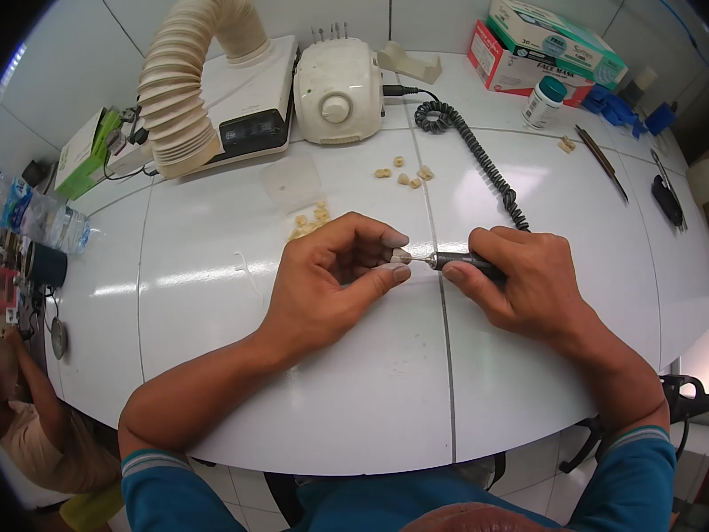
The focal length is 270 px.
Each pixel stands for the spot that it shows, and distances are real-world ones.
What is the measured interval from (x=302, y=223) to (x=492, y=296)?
202mm

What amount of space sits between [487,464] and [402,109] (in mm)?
657

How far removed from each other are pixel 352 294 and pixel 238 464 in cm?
27.1

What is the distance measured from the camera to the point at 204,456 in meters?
0.25

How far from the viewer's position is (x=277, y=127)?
0.26m

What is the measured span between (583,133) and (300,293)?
0.48 m

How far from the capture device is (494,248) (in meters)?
0.20

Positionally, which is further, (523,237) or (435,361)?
(435,361)

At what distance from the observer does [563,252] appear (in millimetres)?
195

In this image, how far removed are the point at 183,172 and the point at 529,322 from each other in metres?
0.32

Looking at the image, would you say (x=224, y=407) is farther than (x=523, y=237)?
Yes

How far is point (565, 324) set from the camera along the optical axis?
0.585 feet

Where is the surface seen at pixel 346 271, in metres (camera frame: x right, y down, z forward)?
(-0.007, 0.005, 0.253)

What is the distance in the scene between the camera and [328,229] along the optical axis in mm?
202

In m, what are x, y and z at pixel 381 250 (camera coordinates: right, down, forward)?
(0.023, -0.013, 0.231)

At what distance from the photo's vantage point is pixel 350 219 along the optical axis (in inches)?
8.03

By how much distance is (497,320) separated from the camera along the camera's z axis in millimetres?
207

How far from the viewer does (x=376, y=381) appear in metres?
0.25

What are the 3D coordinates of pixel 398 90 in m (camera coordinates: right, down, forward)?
(0.052, -0.223, 0.289)

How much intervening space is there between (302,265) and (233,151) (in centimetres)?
18.8
